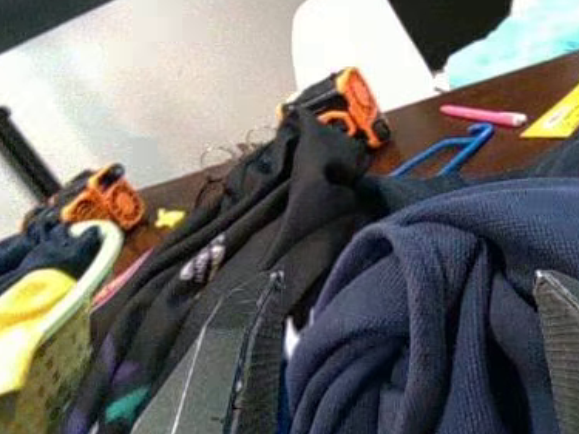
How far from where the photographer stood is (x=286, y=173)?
0.322 meters

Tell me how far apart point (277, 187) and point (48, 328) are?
0.558ft

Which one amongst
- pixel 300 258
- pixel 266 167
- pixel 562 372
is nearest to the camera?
pixel 562 372

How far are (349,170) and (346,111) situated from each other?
0.329m

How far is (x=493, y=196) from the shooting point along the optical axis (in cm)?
18.8

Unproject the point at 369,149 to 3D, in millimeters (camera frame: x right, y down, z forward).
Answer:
(81, -69, 635)

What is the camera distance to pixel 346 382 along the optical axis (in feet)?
0.641

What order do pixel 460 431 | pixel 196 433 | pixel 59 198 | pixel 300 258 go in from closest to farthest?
pixel 196 433 → pixel 460 431 → pixel 300 258 → pixel 59 198

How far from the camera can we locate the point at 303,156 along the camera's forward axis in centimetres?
28.6

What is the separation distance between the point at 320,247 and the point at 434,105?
1.468ft

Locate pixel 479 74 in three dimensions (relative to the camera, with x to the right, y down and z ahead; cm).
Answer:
(25.4, -19.0, 82.1)

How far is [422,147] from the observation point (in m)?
0.583

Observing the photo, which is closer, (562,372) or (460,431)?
(562,372)

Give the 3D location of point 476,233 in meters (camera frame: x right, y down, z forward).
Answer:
(0.055, 0.005, 0.183)

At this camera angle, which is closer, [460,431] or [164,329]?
[460,431]

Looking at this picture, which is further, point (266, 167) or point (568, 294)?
point (266, 167)

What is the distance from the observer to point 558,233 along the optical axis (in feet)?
0.546

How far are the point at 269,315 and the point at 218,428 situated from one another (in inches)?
1.09

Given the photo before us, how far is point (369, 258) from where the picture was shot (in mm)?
203

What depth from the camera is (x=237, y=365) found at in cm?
8.5

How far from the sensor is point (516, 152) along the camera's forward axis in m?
0.482

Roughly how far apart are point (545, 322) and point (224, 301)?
2.20 inches

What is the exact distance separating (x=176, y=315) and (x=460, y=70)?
68.3 centimetres
